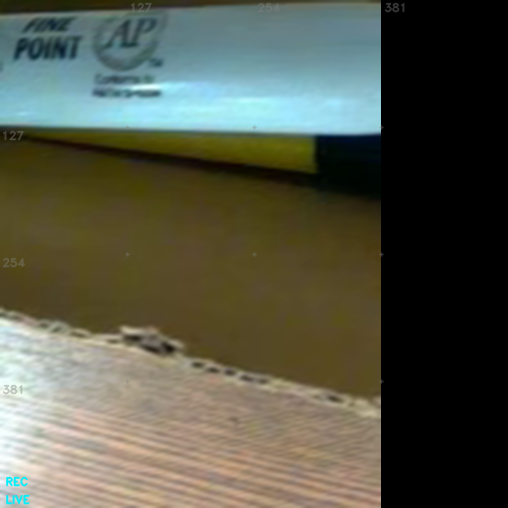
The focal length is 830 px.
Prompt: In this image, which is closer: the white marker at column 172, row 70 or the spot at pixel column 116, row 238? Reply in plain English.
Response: Of the white marker at column 172, row 70 and the spot at pixel column 116, row 238, the one in front from the camera's view is the white marker at column 172, row 70.

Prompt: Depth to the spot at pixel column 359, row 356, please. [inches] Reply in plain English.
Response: From the lens, the spot at pixel column 359, row 356 is about 3.9 inches away.

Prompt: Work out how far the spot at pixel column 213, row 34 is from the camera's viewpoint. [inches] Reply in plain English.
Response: The spot at pixel column 213, row 34 is at a depth of 2.9 inches.

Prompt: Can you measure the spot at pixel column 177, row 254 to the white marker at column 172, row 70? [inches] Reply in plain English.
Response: The spot at pixel column 177, row 254 and the white marker at column 172, row 70 are 2.1 inches apart.

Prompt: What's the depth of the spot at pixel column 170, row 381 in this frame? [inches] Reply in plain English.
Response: The distance from the camera to the spot at pixel column 170, row 381 is 8.4 inches.

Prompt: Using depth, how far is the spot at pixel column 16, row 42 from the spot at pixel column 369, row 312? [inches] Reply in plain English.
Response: The distance of the spot at pixel column 16, row 42 from the spot at pixel column 369, row 312 is about 2.3 inches.

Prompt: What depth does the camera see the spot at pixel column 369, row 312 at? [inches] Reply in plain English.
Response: The spot at pixel column 369, row 312 is at a depth of 4.4 inches.

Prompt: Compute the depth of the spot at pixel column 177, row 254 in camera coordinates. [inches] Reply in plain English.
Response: The spot at pixel column 177, row 254 appears at a camera distance of 4.9 inches.

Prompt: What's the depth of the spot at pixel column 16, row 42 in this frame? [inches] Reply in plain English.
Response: The spot at pixel column 16, row 42 sits 3.2 inches from the camera.

